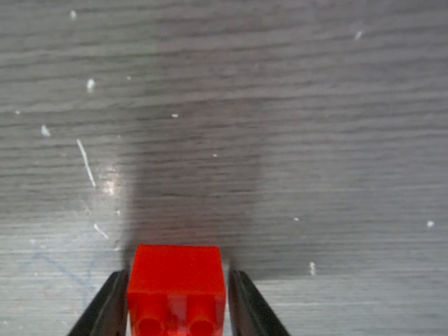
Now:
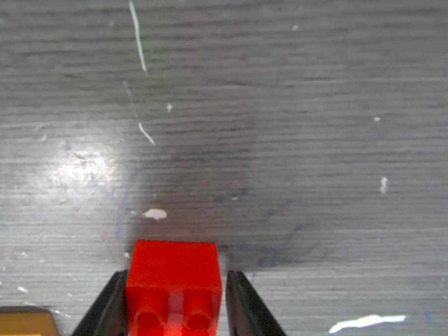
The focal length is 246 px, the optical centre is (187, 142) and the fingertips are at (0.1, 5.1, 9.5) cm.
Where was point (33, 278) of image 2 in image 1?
out of view
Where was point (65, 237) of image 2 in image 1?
[40, 309]
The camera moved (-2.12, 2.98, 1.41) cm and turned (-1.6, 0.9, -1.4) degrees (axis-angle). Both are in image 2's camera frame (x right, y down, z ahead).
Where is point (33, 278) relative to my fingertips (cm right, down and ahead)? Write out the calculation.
Match in image 1: out of view, so can't triangulate
Estimated depth: about 10.3 cm
Right of the camera: about -6.4 cm
Down from the camera: about 5.3 cm
From the fingertips = (right, down, depth) - fingertips = (-6.4, 5.3, 10.3) - (0.1, 5.1, 9.5) = (-6.5, 0.2, 0.8) cm
Between the fingers? no
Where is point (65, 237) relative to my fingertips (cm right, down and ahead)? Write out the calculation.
Match in image 1: (40, 309)
Lens distortion: small
With the camera's turn undone = (40, 309) rotated by (1.6, -0.9, 1.4) degrees = (34, 297)
Disparity in y = 297 - 237 = 60 px
Pixels from centre = 297 - 142 = 155 px
Depth = (focal length * move down - pixels from centre * move ahead) / disparity = (246 * 2.98 - 155 * 1.41) / 60 = (733.08 - 218.55) / 60 = 514.53 / 60 = 8.6 cm
Right of the camera: about -4.2 cm
Down from the camera: about 3.1 cm
From the fingertips = (right, down, depth) - fingertips = (-4.2, 3.1, 8.6) - (0.1, 5.1, 9.5) = (-4.3, -2.0, -0.9) cm
Between the fingers? no
